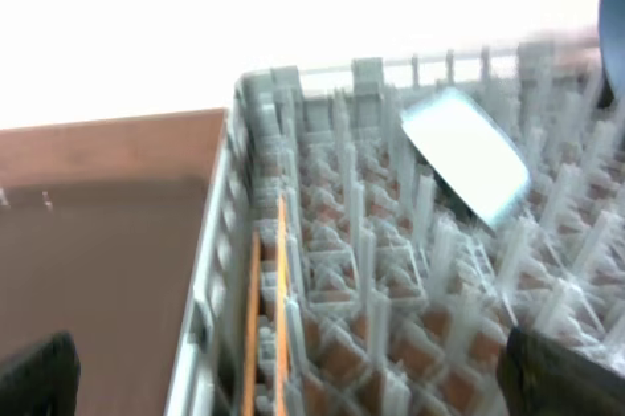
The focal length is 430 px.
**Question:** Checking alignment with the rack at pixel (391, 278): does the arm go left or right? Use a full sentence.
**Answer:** The side of the gripper that the rack at pixel (391, 278) is on is the right.

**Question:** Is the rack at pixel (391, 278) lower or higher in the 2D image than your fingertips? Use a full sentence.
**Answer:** The rack at pixel (391, 278) is higher in the 2D image.

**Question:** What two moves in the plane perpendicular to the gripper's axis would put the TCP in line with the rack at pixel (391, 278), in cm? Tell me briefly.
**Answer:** Move 8.9 cm to the right and 12.9 cm down.

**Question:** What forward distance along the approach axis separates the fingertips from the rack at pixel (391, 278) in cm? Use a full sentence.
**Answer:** In the pointing direction, the distance still to close between the jaws and the rack at pixel (391, 278) is 22.8 cm.

